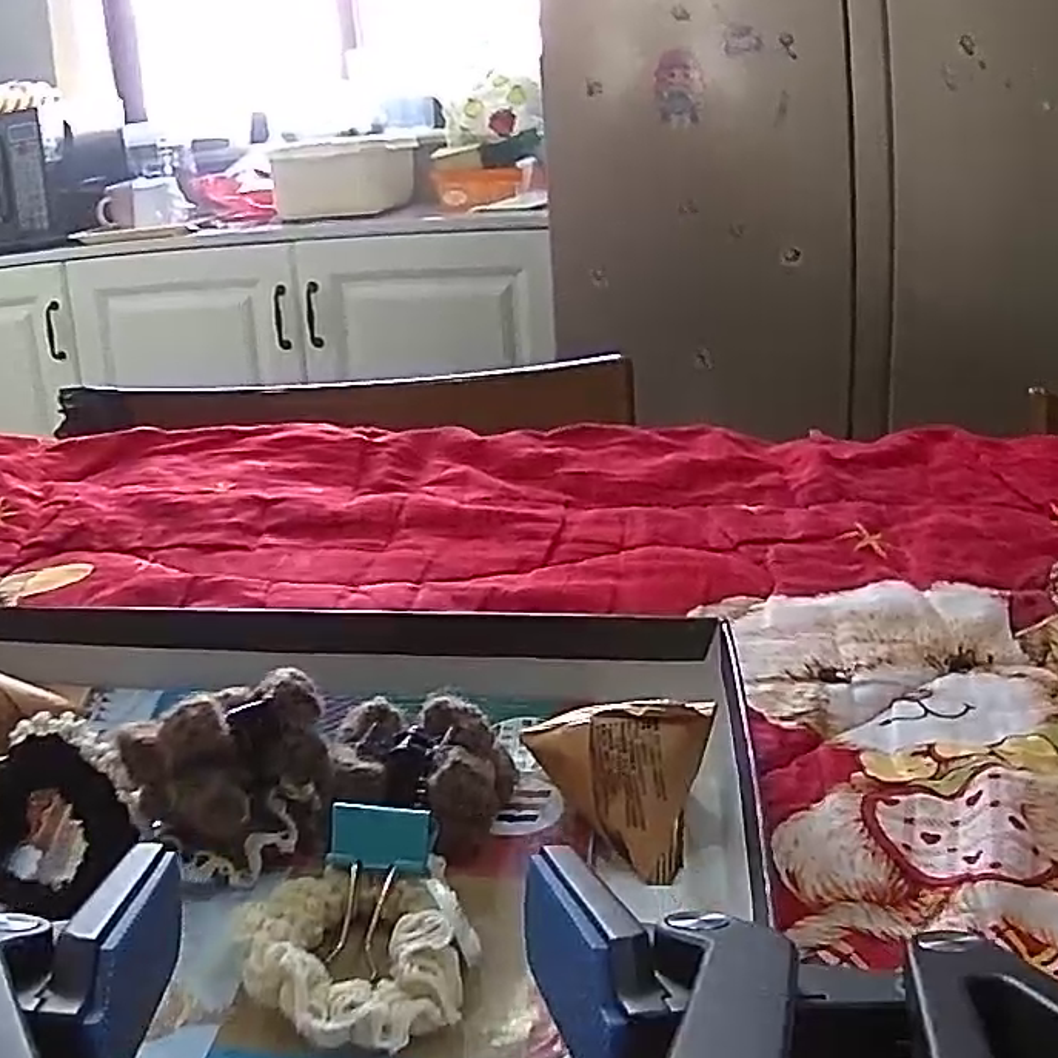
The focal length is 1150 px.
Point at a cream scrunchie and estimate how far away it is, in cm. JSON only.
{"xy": [350, 1001], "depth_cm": 24.3}
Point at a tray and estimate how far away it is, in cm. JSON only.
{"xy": [304, 632], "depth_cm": 40.2}
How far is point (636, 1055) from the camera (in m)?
0.093
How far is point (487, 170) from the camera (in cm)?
189.2
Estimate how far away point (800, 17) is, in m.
1.211
